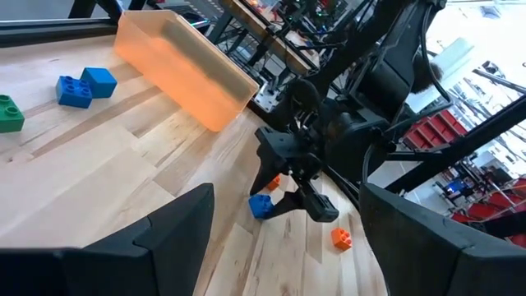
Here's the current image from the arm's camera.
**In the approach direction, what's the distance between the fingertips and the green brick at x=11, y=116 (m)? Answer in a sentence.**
Depth-wise, along the approach, the green brick at x=11, y=116 lies in front of the fingers by 0.151m.

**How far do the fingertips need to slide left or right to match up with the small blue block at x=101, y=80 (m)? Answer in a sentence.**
The side offset from the fingertips to the small blue block at x=101, y=80 works out to 0.226m to the left.

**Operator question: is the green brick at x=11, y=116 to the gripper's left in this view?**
yes

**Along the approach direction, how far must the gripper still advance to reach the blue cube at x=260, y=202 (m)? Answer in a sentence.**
Along the tool axis, the blue cube at x=260, y=202 sits beyond the tool tip by 0.273m.

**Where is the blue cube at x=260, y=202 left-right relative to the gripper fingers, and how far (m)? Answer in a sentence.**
The lateral move that lines the hand up with the blue cube at x=260, y=202 is 0.019m to the left.

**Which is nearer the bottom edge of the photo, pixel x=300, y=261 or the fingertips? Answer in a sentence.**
Pixel x=300, y=261 is nearer the bottom of the photo than the fingertips.

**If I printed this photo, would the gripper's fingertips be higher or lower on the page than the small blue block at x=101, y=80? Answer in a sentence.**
The gripper's fingertips are lower in the photo.

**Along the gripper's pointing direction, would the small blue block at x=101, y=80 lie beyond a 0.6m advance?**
no

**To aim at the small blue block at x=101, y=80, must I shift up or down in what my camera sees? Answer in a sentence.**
Judging by the wrist camera, the tool tip reaches alignment with the small blue block at x=101, y=80 by moving up.

